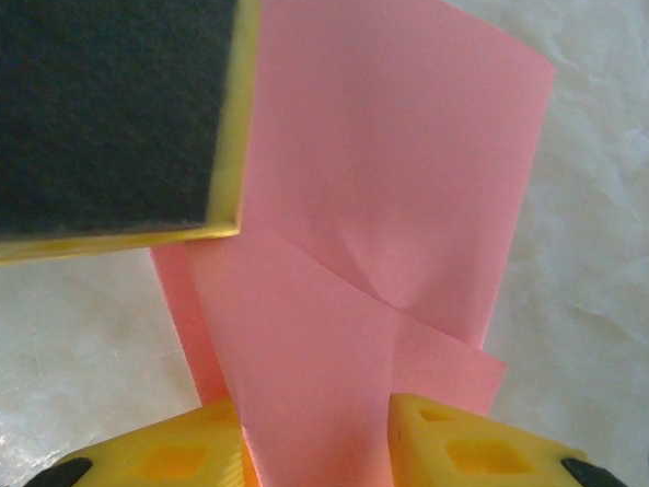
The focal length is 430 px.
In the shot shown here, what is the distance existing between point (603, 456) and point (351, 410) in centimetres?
8.2

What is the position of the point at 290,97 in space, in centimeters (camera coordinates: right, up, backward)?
(-0.9, 4.0, -11.8)

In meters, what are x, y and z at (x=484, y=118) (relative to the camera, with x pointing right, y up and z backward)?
(0.049, 0.038, -0.131)

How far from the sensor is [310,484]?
97 mm

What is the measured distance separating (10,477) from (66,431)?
14 mm

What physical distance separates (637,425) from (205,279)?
0.444 feet

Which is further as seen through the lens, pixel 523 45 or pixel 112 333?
pixel 523 45

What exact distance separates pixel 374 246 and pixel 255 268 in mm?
32

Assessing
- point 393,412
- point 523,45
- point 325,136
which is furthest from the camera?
point 523,45

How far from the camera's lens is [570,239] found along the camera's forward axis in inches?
5.24

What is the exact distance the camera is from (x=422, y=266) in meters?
0.117

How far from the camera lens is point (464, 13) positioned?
0.447ft

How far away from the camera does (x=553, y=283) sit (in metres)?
0.129

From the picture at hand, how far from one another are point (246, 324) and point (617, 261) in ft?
0.387

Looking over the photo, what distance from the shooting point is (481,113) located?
5.15 inches

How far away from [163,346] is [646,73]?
0.179m

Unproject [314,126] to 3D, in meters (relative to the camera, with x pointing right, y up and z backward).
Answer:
(-0.003, 0.032, -0.117)

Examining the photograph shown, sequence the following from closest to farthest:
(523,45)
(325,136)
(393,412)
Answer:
(393,412) → (325,136) → (523,45)

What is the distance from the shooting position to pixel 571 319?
0.129 m

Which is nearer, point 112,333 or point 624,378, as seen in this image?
point 112,333

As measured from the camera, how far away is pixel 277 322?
105 millimetres

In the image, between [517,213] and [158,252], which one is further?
[517,213]

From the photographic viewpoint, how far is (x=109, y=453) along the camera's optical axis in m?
0.065
